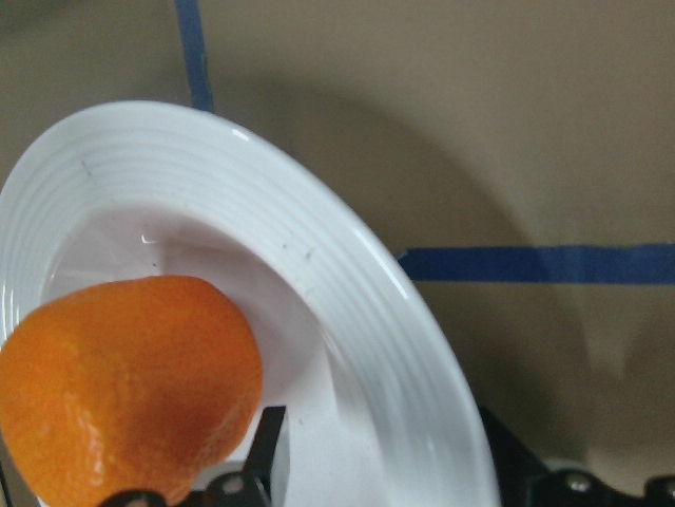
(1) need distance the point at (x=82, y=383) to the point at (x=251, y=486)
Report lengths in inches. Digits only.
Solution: 2.0
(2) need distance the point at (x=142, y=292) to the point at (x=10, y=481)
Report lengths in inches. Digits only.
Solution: 11.0
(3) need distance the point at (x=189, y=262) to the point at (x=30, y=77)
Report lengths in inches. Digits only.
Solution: 4.9
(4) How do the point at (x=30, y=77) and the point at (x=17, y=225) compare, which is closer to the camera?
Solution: point at (x=17, y=225)
